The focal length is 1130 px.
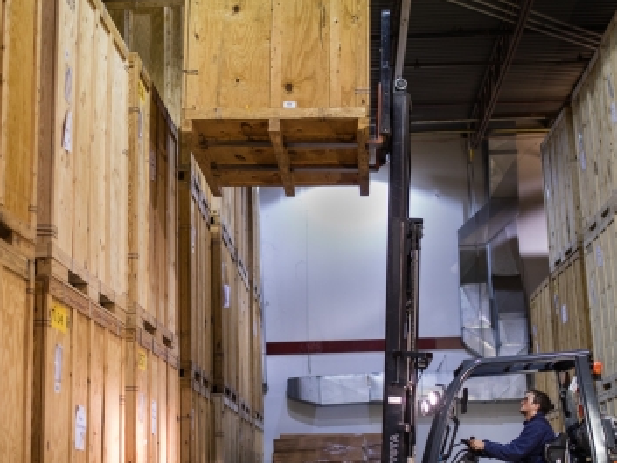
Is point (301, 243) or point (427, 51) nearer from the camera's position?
point (427, 51)

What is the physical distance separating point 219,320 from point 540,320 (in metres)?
8.48

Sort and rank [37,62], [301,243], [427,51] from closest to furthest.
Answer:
[37,62]
[427,51]
[301,243]

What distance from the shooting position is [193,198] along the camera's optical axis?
11811 mm

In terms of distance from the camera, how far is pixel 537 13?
18.2 meters

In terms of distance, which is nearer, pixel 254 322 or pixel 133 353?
pixel 133 353

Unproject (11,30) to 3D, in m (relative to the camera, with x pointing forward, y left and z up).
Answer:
(5.73, 1.53, 1.04)

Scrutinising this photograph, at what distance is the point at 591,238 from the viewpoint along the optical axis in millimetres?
14902

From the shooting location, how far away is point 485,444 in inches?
352

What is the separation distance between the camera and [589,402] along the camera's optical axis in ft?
29.5

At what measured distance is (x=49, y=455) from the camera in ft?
19.9

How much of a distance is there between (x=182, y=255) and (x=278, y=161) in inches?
90.6

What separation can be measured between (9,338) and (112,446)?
8.09 feet

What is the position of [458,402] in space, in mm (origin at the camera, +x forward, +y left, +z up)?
(9158, -1201, -1375)

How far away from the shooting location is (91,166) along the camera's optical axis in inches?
288

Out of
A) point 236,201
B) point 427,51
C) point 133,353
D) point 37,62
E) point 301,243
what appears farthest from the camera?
point 301,243

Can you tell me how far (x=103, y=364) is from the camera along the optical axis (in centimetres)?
740

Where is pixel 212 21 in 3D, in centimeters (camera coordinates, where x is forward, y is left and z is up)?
(877, 75, 164)

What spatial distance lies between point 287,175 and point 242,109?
1.65 meters

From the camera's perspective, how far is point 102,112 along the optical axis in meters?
7.73

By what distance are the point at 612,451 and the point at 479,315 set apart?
1444cm

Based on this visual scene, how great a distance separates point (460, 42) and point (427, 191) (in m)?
4.98

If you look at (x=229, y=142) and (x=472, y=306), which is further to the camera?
(x=472, y=306)
